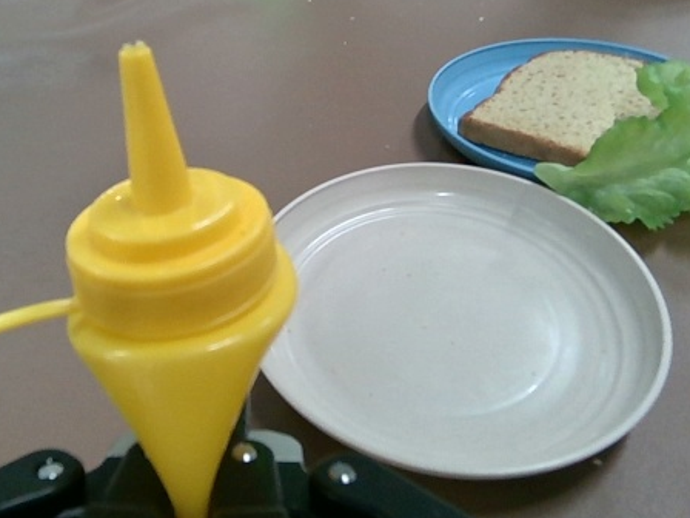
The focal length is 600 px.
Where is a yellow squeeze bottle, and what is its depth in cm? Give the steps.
Pixel: (180, 267)
Endpoints: (70, 275), (275, 333)
Span in the image = sqrt((275 - 70)^2 + (333 - 275)^2) = 213 px
Real span ≈ 3.7 cm
Depth = focal length * real span / span in the image = 600 * 3.7 / 213 = 10.4 cm
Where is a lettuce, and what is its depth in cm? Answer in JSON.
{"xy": [652, 170], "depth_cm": 33.1}
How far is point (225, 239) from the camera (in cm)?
10.2
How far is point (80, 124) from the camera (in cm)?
51.1
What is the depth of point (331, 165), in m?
0.425
